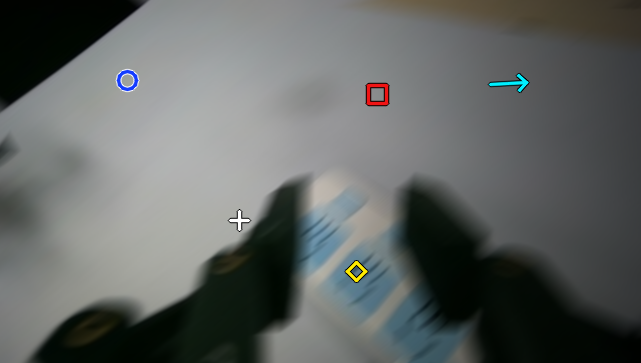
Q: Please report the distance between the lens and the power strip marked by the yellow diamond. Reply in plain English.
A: The distance between the lens and the power strip marked by the yellow diamond is 19.8 centimetres.
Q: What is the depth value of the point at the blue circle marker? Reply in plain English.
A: Relative to the camera, the point at the blue circle marker sits at a depth of 43.2 centimetres.
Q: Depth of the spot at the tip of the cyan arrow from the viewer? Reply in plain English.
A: The spot at the tip of the cyan arrow appears at a camera distance of 27.4 centimetres.
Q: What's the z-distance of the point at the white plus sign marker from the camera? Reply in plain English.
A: The distance from the camera to the point at the white plus sign marker comes out to 27.3 centimetres.
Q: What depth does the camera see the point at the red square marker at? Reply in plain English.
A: In this image, the depth of the point at the red square marker is roughly 30.9 centimetres.
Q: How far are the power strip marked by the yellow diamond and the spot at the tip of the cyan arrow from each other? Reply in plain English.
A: In the real scene, the power strip marked by the yellow diamond and the spot at the tip of the cyan arrow are separated by 21.8 centimetres, point to point.
